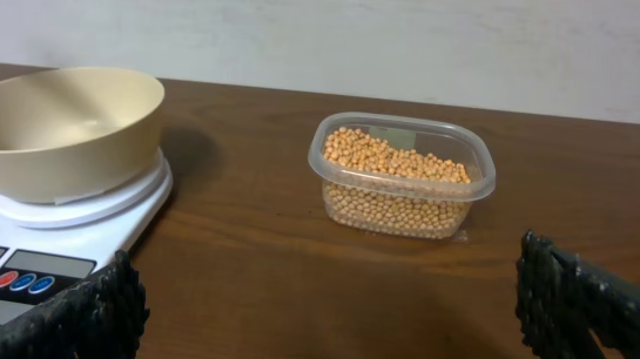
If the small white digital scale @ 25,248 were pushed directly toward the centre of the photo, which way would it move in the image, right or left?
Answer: right
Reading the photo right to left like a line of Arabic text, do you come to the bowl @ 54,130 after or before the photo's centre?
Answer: after
